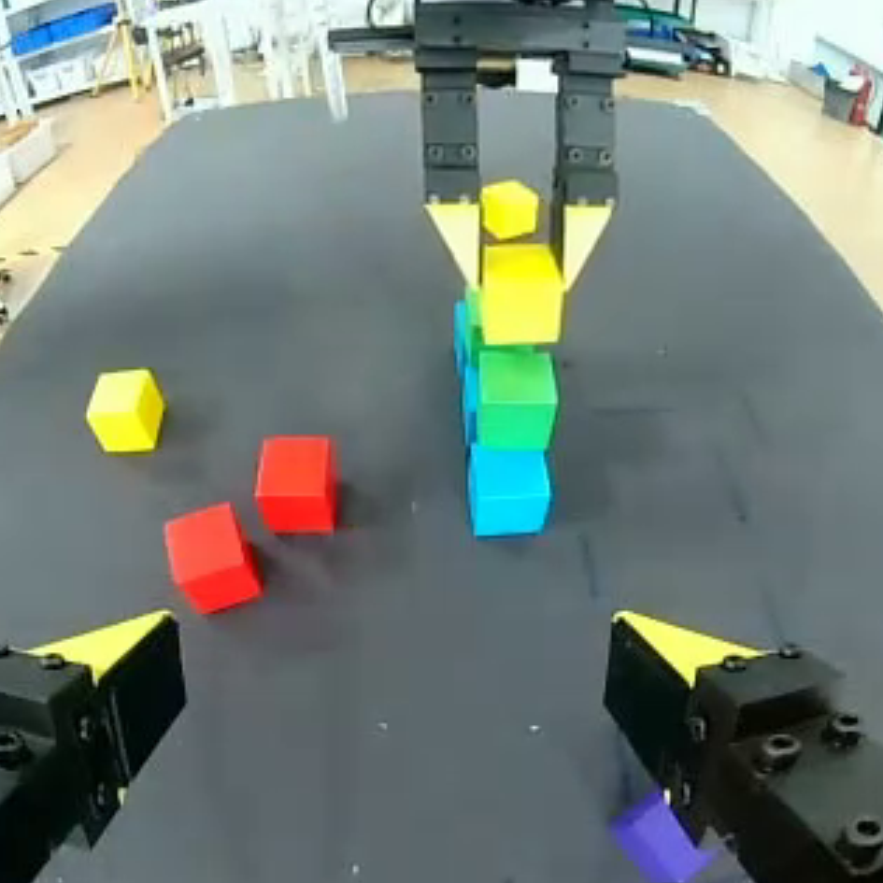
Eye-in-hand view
How wide is the green cube seen at (519, 393), so I know how far to open the claw?
Options: 1.9 centimeters | 4.8 centimeters | 3.0 centimeters
3.0 centimeters
Can you estimate how wide the red cube seen at (295, 477) actually is?
Options: 2.2 centimeters | 3.3 centimeters
3.3 centimeters
The blue cube seen at (505, 477) width?
Options: 3.3 centimeters | 2.0 centimeters
3.3 centimeters
The green cube seen at (519, 393) and the yellow cube seen at (127, 405): which of them is farther from the lens?
Options: the yellow cube | the green cube
the yellow cube
What distance separates the red cube seen at (295, 477) from the camera?
Options: 14.4 centimeters | 8.5 centimeters | 24.2 centimeters
24.2 centimeters
